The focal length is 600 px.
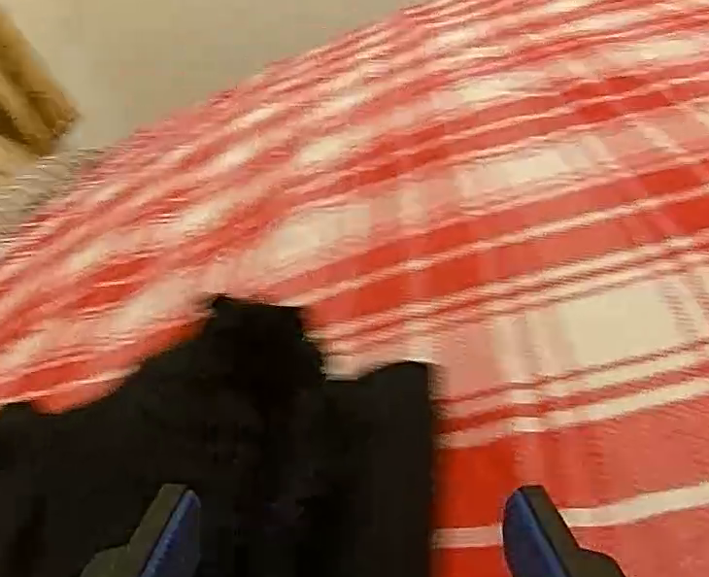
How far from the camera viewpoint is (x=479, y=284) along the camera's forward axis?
0.276 meters

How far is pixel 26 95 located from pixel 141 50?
58.1 centimetres

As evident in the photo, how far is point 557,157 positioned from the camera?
0.352 metres

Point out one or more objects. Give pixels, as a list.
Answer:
- pants (245,546)

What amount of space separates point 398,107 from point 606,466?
46.0cm

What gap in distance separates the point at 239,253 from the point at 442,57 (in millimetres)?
388

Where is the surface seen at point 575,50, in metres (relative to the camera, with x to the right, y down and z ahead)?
(0.207, -0.227, 0.505)

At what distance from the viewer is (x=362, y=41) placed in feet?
3.702

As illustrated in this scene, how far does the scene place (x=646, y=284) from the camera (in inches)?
8.86

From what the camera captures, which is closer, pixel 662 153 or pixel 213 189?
pixel 662 153

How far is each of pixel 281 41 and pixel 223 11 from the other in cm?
25.8

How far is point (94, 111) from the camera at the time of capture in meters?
2.228

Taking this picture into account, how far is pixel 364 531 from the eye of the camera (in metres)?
0.172

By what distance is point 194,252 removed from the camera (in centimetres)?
50.8

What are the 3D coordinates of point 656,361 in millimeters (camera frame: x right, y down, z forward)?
(107, 24, 191)

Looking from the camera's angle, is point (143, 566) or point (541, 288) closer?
point (143, 566)

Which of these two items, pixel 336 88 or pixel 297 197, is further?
pixel 336 88

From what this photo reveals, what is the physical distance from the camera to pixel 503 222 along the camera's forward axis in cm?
31.2
